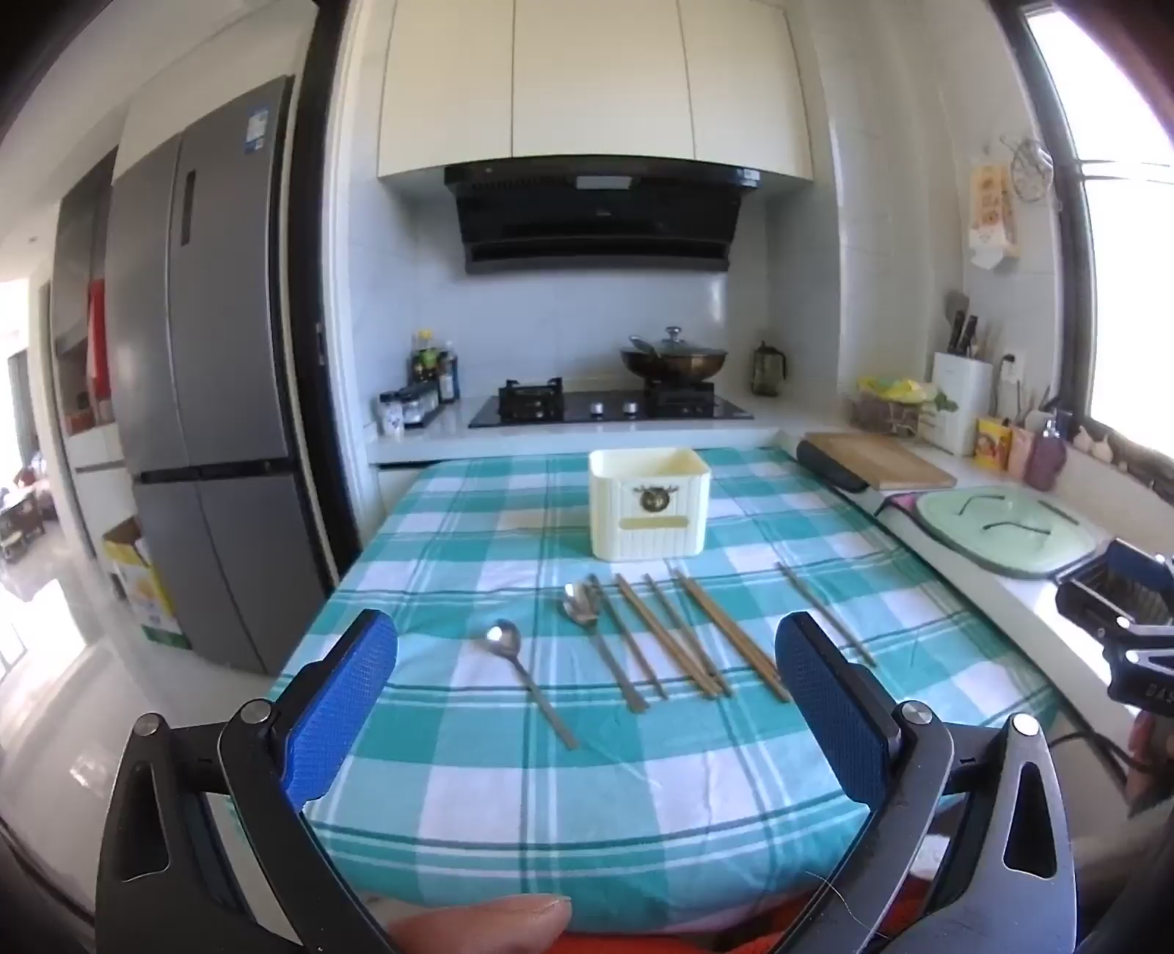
Input: Set the gripper width for the cream utensil box at (650, 498): how wide is it?
Output: 16.1 centimeters
Input: Camera-wise, the spoon at (503, 637) or the cream utensil box at (650, 498), which is closer?
Output: the spoon
Input: What's the as-the-crow-flies distance from the spoon at (503, 637) to the cream utensil box at (650, 498)?
Output: 26.3 centimeters
